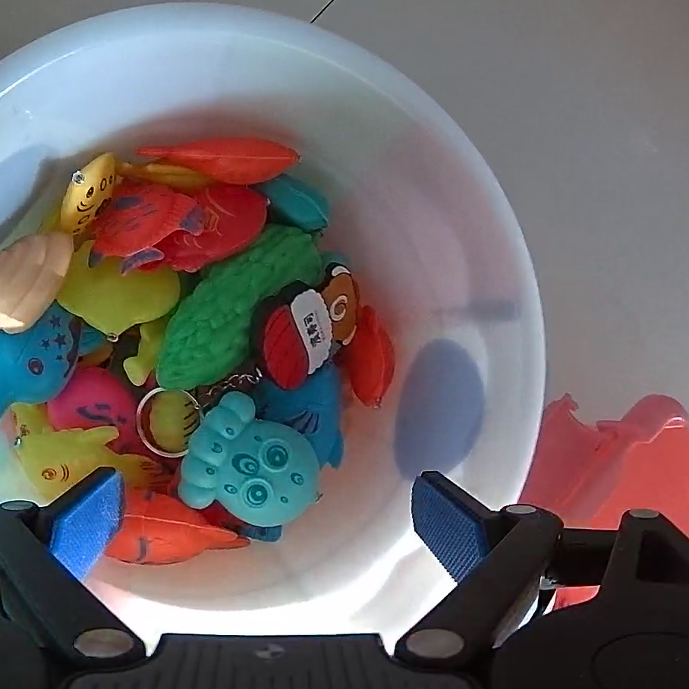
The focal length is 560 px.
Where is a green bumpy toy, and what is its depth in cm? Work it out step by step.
Pixel: (237, 309)
Opposite edges: (159, 384), (306, 231)
Size in pixels = sqrt((306 - 159)**2 + (384 - 231)**2) = 212 px
Actual size ~ 6.9 cm
Depth = focal length * actual size / size in pixels = 560 * 6.9 / 212 = 18.2 cm
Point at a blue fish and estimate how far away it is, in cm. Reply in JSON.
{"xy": [24, 370], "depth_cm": 16.0}
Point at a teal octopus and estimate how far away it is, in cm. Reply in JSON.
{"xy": [252, 469], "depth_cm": 17.1}
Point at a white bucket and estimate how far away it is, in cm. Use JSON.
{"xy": [191, 36], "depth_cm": 13.4}
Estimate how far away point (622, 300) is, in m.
0.41
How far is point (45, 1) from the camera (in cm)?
27.9
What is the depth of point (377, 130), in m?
0.15
